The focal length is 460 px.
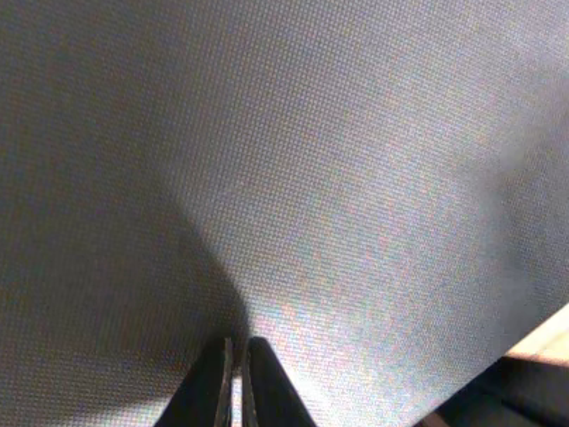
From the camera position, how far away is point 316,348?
4.16 inches

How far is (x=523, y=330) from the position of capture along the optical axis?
0.134 m

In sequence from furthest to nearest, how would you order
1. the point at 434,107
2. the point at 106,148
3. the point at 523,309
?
1. the point at 523,309
2. the point at 434,107
3. the point at 106,148

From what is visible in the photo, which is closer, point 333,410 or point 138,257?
point 138,257

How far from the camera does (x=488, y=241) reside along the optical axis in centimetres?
12.3

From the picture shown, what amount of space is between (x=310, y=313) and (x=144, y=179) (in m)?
0.047

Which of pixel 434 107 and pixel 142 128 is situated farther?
pixel 434 107

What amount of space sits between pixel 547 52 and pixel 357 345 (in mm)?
87

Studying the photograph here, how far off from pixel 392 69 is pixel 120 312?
0.076m

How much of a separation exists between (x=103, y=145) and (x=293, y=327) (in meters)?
0.055

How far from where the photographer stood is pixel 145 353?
87mm

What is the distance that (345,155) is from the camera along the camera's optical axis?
0.101 m

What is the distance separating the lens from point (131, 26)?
0.251 feet

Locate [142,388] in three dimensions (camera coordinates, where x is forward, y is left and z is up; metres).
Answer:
(0.087, 0.028, -0.034)

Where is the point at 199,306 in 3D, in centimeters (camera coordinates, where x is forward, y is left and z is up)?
(9.1, 1.7, -1.9)

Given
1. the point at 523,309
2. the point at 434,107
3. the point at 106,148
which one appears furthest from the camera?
the point at 523,309

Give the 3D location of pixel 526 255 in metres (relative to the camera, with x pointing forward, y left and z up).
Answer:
(0.130, -0.064, -0.011)

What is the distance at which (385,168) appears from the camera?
0.347 ft

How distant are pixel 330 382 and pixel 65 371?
59 mm

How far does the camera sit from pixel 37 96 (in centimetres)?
7.2

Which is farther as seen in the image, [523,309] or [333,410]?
[523,309]

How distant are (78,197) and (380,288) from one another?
7.0 cm

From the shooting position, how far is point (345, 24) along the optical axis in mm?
95
